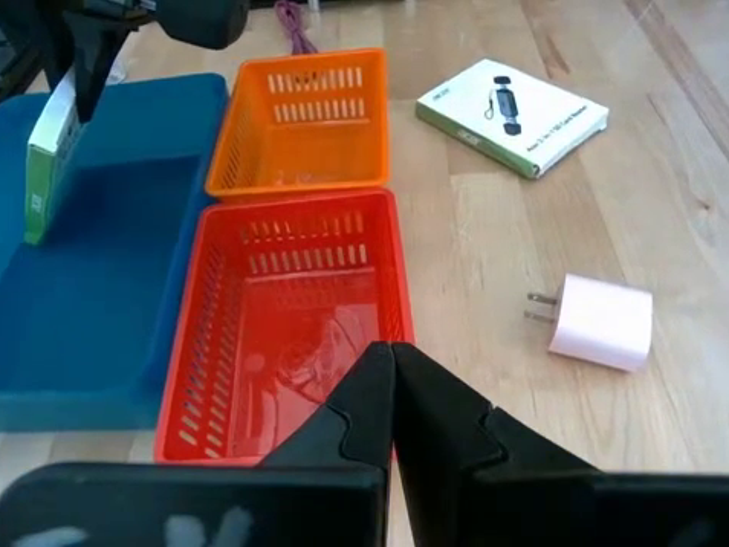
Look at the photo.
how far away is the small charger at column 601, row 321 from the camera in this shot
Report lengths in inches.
It's 10.1 in away.
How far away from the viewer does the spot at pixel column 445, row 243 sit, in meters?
About 0.326 m.
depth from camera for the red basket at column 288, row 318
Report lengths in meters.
Roughly 0.297 m.
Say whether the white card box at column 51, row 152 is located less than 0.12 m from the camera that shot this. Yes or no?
no
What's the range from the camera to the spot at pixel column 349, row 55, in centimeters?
37.7 cm.
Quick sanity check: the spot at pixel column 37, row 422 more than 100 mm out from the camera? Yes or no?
yes
